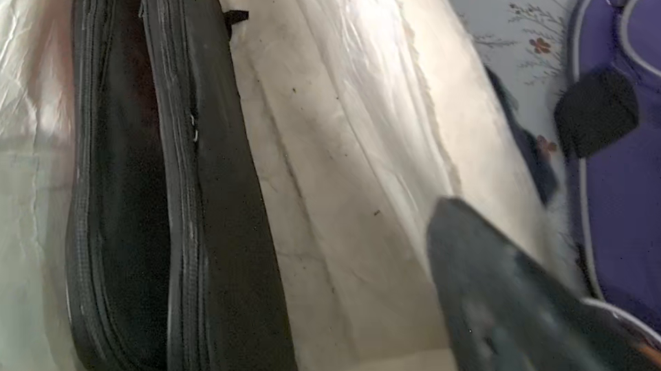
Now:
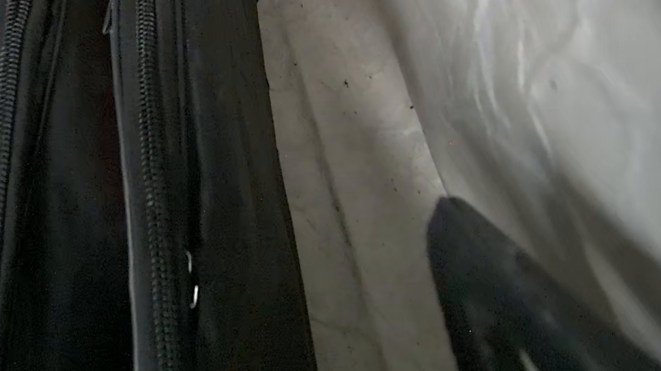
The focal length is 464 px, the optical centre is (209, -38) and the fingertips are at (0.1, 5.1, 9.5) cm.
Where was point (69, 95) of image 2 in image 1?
[119, 56]
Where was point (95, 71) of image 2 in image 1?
[132, 46]
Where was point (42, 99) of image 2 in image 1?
[105, 56]
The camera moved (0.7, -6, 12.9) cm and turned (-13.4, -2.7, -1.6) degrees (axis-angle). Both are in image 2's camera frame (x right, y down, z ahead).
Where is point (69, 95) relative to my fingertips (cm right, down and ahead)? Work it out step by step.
In image 1: (119, 56)
Lens distortion: small
Without the rotation = (119, 56) rotated by (13.4, 2.7, 1.6) degrees = (142, -56)
Disparity in y = -56 - 95 = -151 px
Pixels from centre = -56 - (-38) = -18 px
Depth = (focal length × move down - pixels from centre × move ahead) / disparity = (464 × (-6) - (-18) × 12.9) / (-151) = (-2784 - (-232.2)) / (-151) = -2551.8 / (-151) = 16.9 cm
Right of the camera ≈ -5.1 cm
Down from the camera ≈ 4.5 cm
Offset = (right, down, depth) - fingertips = (-5.1, 4.5, 16.9) - (0.1, 5.1, 9.5) = (-5.2, -0.6, 7.4) cm
Between the fingers? no
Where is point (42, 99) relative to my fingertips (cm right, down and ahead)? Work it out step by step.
In image 1: (105, 56)
Lens distortion: small
Without the rotation = (105, 56) rotated by (13.4, 2.7, 1.6) degrees = (129, -57)
Disparity in y = -57 - 99 = -156 px
Pixels from centre = -57 - (-38) = -19 px
Depth = (focal length × move down - pixels from centre × move ahead) / disparity = (464 × (-6) - (-19) × 12.9) / (-156) = (-2784 - (-245.1)) / (-156) = -2538.9 / (-156) = 16.3 cm
Right of the camera ≈ -5.9 cm
Down from the camera ≈ 4.5 cm
Offset = (right, down, depth) - fingertips = (-5.9, 4.5, 16.3) - (0.1, 5.1, 9.5) = (-6.0, -0.6, 6.8) cm
Between the fingers? no
